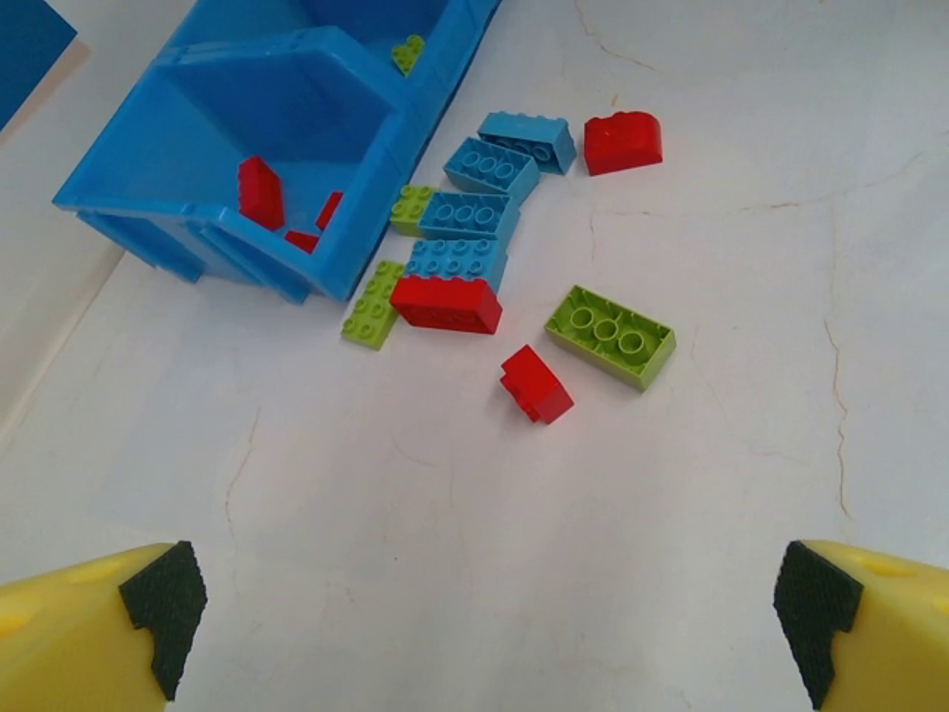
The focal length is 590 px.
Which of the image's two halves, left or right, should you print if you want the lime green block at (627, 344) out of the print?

left

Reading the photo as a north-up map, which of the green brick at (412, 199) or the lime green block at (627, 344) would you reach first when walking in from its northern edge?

the green brick

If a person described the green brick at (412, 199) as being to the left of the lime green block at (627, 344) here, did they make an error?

no

